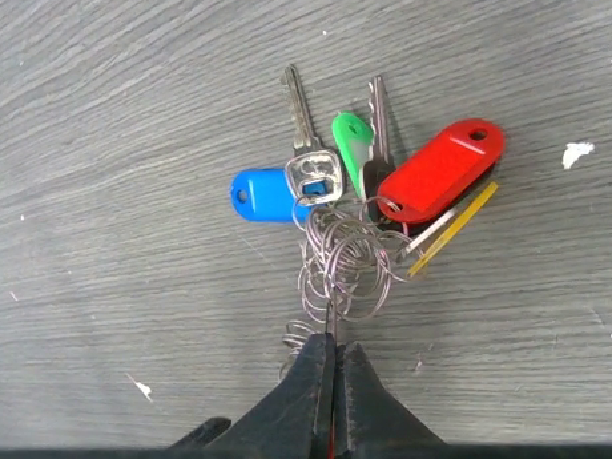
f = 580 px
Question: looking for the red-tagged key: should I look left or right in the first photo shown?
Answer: Right

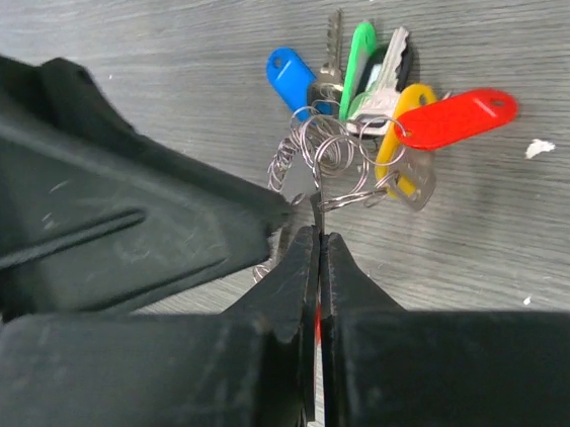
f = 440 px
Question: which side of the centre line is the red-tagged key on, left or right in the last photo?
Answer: Right

